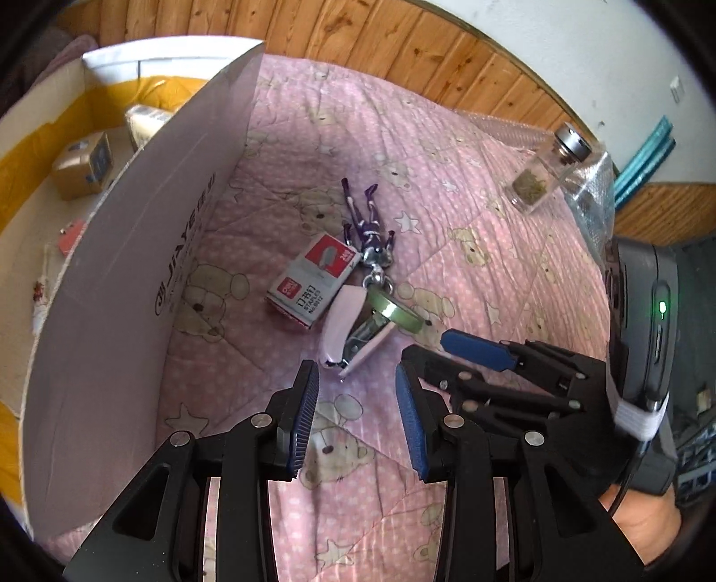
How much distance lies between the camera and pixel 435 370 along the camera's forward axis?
14.6 centimetres

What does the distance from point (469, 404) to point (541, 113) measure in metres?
0.78

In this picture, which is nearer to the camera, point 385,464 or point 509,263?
point 385,464

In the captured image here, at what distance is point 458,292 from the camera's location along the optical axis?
255 mm

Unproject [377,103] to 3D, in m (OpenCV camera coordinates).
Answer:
(0.040, -0.338, 0.396)

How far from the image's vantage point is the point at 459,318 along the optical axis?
240 millimetres

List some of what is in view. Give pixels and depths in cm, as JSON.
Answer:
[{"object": "stapler", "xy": [343, 329], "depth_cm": 17.3}, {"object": "staple packet", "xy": [313, 280], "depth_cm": 18.6}, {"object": "quilt", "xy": [470, 215], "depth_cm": 32.5}, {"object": "jar", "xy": [544, 173], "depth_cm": 35.1}, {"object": "box", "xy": [134, 269], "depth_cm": 8.0}]

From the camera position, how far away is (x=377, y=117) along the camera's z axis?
0.36 metres

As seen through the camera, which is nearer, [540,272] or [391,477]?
[391,477]

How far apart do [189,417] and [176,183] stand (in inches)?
5.07

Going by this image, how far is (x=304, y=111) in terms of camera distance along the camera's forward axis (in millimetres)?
306

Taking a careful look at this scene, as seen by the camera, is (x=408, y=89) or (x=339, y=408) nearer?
(x=339, y=408)

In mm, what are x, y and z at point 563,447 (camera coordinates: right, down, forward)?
(78, 56, 69)

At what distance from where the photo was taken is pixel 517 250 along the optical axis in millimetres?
335

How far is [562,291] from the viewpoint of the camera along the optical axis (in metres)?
0.35

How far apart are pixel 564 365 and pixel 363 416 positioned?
0.457ft

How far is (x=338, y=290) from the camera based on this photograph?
191 mm

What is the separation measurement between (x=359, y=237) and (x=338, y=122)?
0.20m
